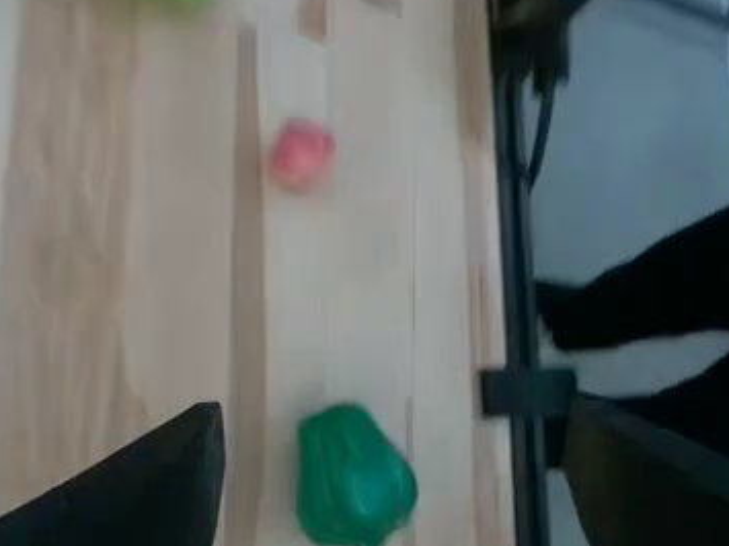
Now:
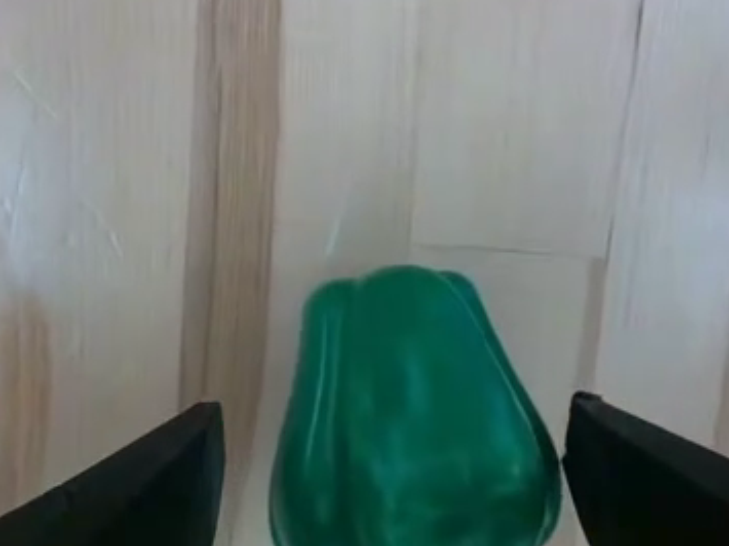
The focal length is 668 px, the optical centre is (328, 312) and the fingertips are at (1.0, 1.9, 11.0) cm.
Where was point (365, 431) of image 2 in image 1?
[339, 469]
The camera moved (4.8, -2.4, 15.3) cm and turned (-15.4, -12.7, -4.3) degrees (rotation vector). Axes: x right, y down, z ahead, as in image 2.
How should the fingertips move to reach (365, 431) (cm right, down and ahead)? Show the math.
In image 1: (339, 469)
Lens distortion: small
With the camera's turn undone = (339, 469) rotated by (15.4, 12.7, 4.3) degrees = (483, 294)
Disparity in y = 294 − 431 = -137 px
Pixels from centre = 294 − 312 = -18 px
Depth = (focal length × move down − pixels from centre × move ahead) ÷ disparity = (668 × (-2.4) − (-18) × 15.3) ÷ (-137) = (-1603.2 − (-275.4)) ÷ (-137) = -1327.8 ÷ (-137) = 9.7 cm
Right of the camera = (x − centre x) × depth ÷ focal length = (365 − 328) × 9.7 ÷ 668 = 0.5 cm
Down from the camera = (y − centre y) × depth ÷ focal length = (431 − 312) × 9.7 ÷ 668 = 1.7 cm
From the fingertips = (right, down, depth) − fingertips = (0.5, 1.7, 9.7) − (1.0, 1.9, 11.0) = (-0.5, -0.2, -1.3) cm
Between the fingers? yes
